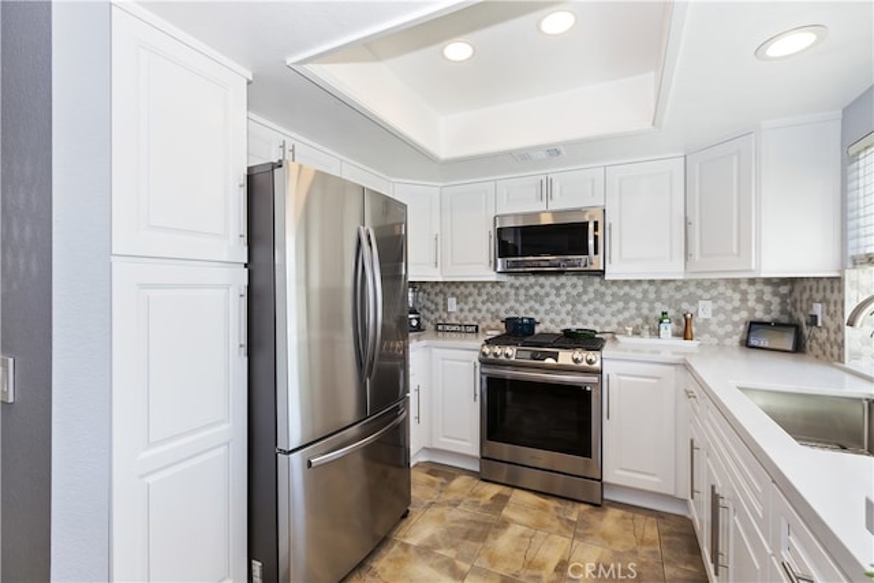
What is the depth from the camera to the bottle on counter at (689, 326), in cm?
266.6
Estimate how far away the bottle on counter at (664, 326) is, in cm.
272.9
